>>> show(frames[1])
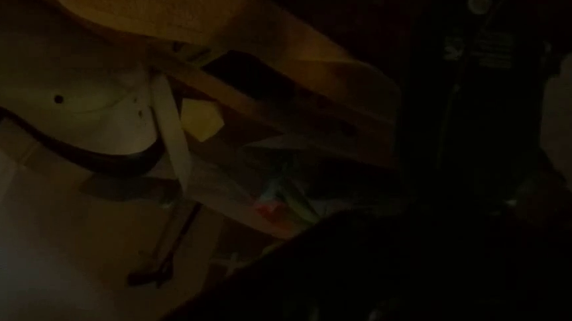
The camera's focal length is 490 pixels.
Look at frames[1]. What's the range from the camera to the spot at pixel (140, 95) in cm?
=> Estimated at 37.0 centimeters.
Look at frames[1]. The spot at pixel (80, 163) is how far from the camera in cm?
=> Close to 39.1 centimeters.
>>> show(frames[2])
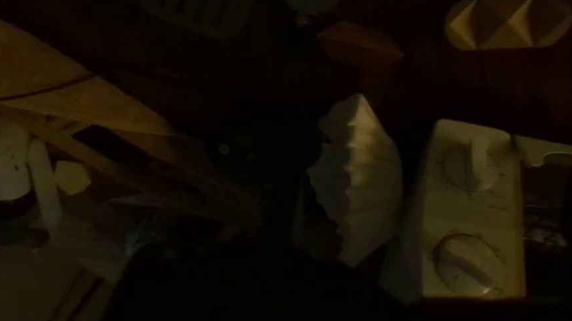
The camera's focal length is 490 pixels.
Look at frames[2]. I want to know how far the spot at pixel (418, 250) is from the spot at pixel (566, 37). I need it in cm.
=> Somewhere around 17.3 centimeters.
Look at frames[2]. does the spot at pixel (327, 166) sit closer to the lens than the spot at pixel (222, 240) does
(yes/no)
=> Yes.
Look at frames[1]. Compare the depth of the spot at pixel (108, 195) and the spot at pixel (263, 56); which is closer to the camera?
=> The spot at pixel (263, 56), by the look of it.
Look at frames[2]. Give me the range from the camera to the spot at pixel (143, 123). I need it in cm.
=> 47.4 centimeters from the camera.
